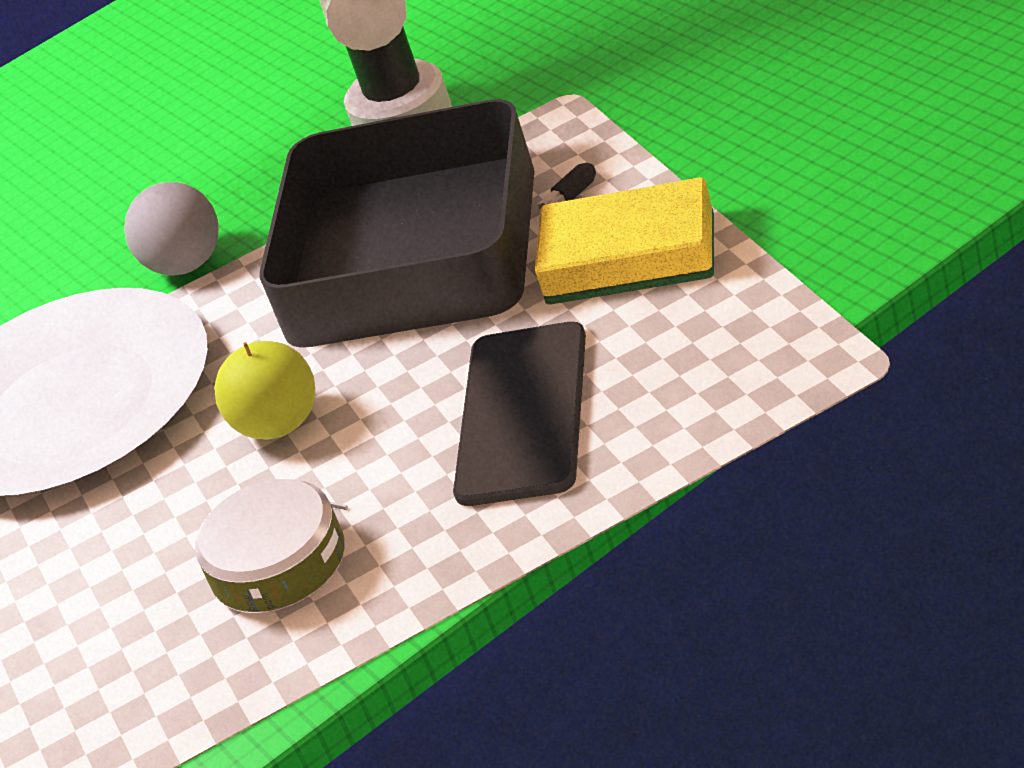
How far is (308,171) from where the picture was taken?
1603mm

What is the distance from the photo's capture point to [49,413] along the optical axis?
1501mm

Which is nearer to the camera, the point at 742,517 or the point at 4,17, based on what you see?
the point at 742,517

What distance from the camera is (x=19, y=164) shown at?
5.843 ft

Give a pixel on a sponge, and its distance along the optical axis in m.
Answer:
[625,241], 1.434 m

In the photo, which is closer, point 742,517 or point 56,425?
point 56,425

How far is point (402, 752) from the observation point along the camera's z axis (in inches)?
97.74

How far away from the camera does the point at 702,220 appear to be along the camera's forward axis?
1.430 meters

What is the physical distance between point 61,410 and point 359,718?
0.383m

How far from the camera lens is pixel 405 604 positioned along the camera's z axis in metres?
1.275

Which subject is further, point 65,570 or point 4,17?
point 4,17

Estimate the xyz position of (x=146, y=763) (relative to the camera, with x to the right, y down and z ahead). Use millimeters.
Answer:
(-203, 211, 1232)

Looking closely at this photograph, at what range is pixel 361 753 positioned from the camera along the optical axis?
2498 millimetres

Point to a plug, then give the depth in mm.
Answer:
(570, 184), 1530 mm

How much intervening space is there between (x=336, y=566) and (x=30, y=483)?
0.802 feet

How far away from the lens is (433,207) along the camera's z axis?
1.571m

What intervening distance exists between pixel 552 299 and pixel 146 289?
0.303m

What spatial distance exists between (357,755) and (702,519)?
49.8 cm

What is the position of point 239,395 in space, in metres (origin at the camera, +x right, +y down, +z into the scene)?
(-0.170, 0.007, 1.386)
